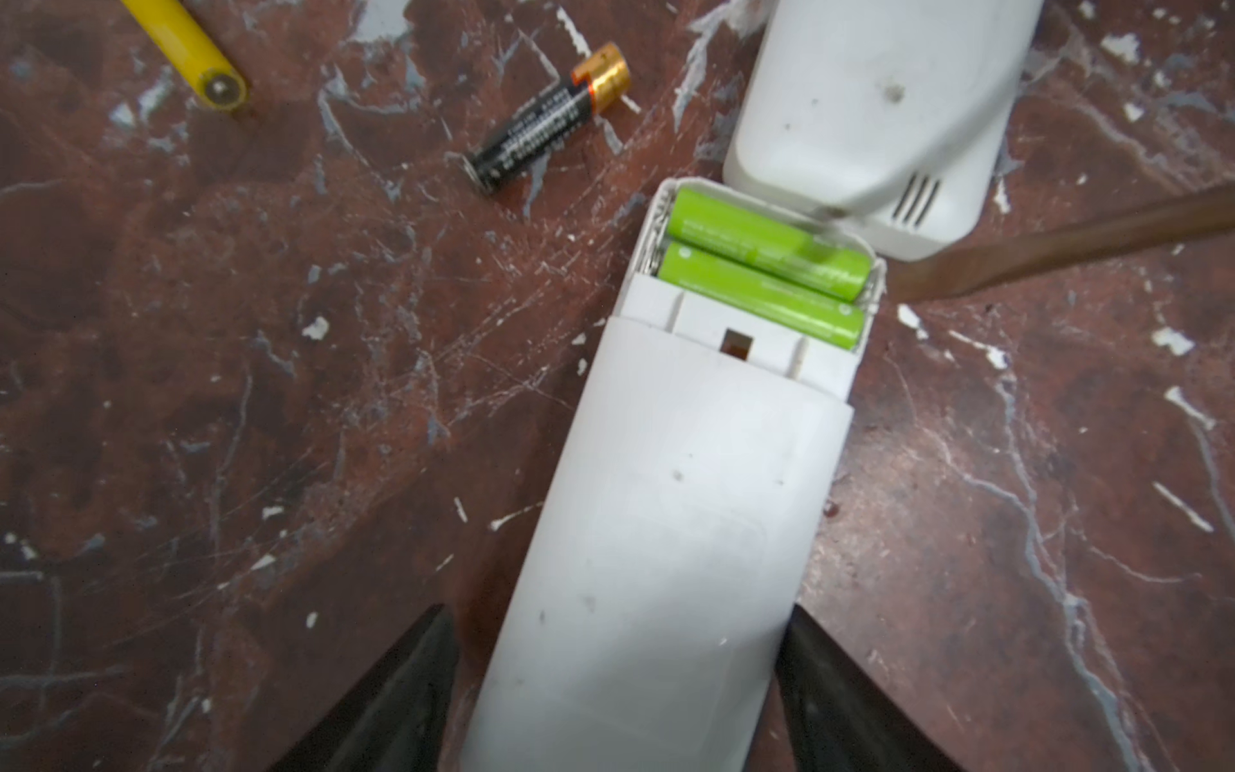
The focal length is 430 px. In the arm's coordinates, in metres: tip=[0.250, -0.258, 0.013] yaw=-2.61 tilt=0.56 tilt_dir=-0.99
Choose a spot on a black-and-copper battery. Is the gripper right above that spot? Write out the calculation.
Black-and-copper battery: pixel (581, 94)
Spot straight below the gripper: (611, 635)
Error right in the image ≈ -0.006 m
Error up in the image ≈ 0.112 m
Image right, in the arm's axes = (cos(yaw), sin(yaw)) = (cos(-2.61), sin(-2.61)) = (-0.862, -0.507)
Image up, in the arm's axes = (-sin(yaw), cos(yaw)) = (0.507, -0.862)
Move = error right · image right + error up · image up = -0.006 · (-0.862, -0.507) + 0.112 · (0.507, -0.862) = (0.062, -0.094) m
New position = tip + move = (0.250, -0.258) + (0.062, -0.094) = (0.312, -0.352) m
Distance to move = √(0.062² + (-0.094)²) = 0.113 m
Lined up (within 0.02 m)? 0.113 ≥ 0.02, so no
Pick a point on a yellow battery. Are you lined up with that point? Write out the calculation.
Yellow battery: pixel (177, 44)
Spot straight below the gripper: (611, 635)
Error right in the image ≈ -0.101 m
Error up in the image ≈ 0.126 m
Image right, in the arm's axes = (cos(yaw), sin(yaw)) = (cos(-2.61), sin(-2.61)) = (-0.862, -0.507)
Image up, in the arm's axes = (-sin(yaw), cos(yaw)) = (0.507, -0.862)
Move = error right · image right + error up · image up = -0.101 · (-0.862, -0.507) + 0.126 · (0.507, -0.862) = (0.151, -0.057) m
New position = tip + move = (0.250, -0.258) + (0.151, -0.057) = (0.401, -0.315) m
Distance to move = √(0.151² + (-0.057)²) = 0.161 m
Lined up (within 0.02 m)? 0.161 ≥ 0.02, so no
